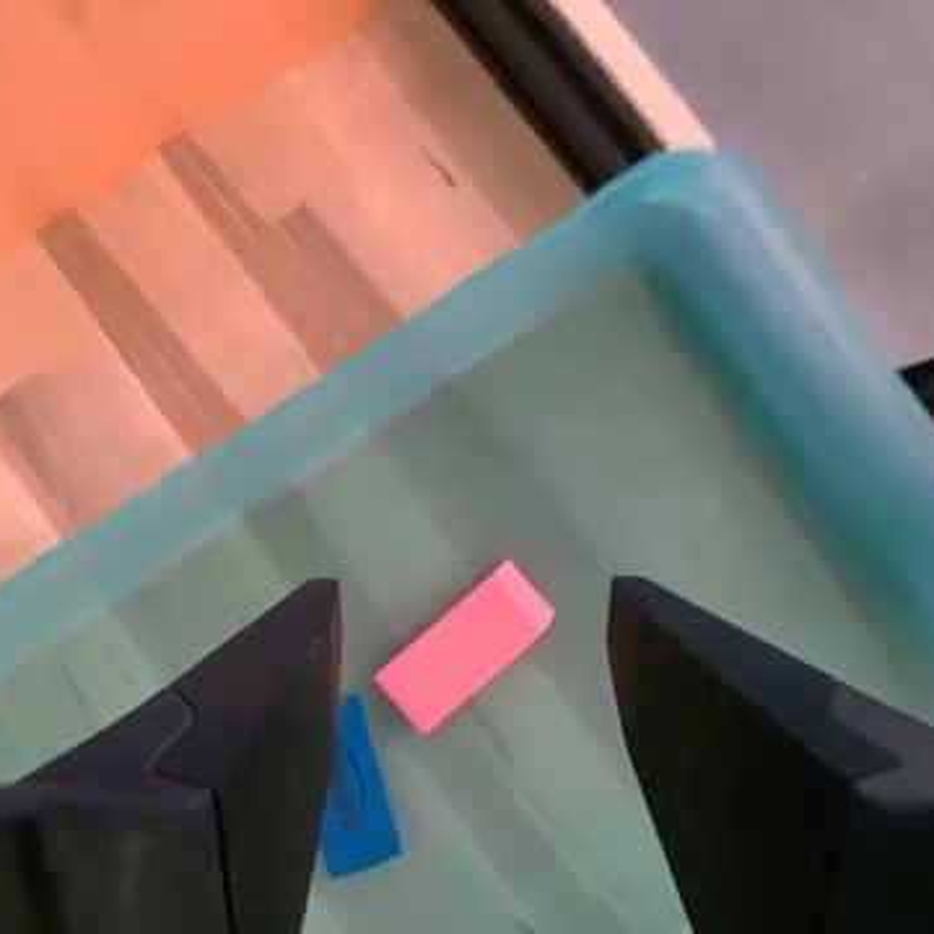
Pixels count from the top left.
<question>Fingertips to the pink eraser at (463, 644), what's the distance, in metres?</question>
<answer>0.129 meters.</answer>
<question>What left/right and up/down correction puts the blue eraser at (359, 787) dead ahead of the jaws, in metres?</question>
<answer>Left by 0.023 meters; down by 0.102 meters.</answer>
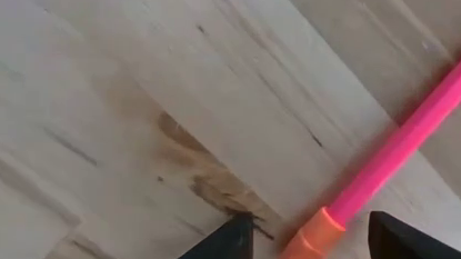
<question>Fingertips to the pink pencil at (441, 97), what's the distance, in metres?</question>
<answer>0.051 meters.</answer>
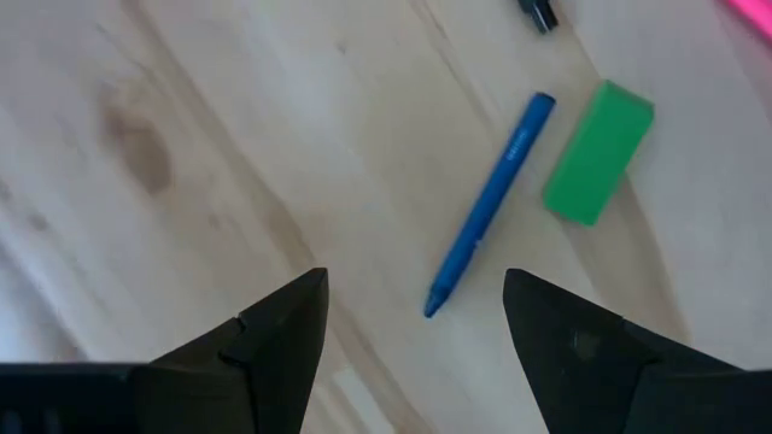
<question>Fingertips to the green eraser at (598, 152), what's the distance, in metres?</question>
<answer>0.083 meters.</answer>
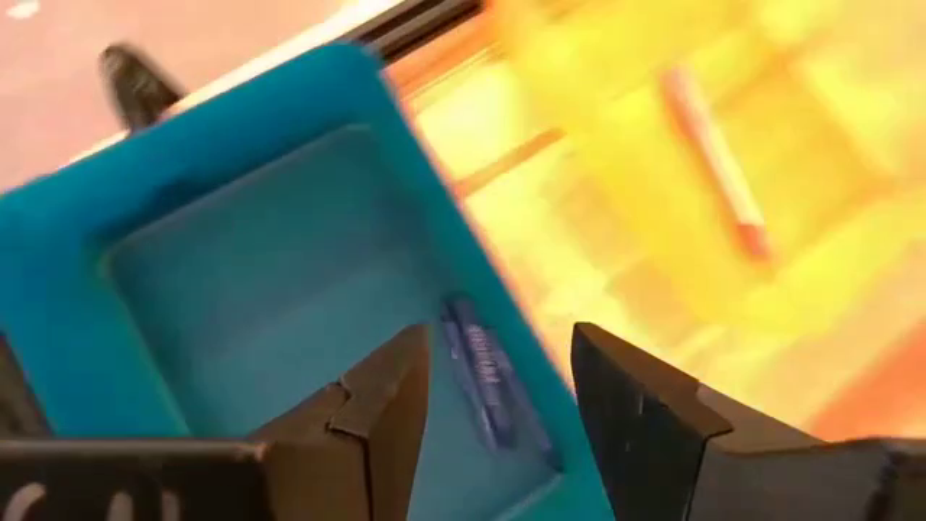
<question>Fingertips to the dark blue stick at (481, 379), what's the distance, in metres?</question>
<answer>0.157 meters.</answer>
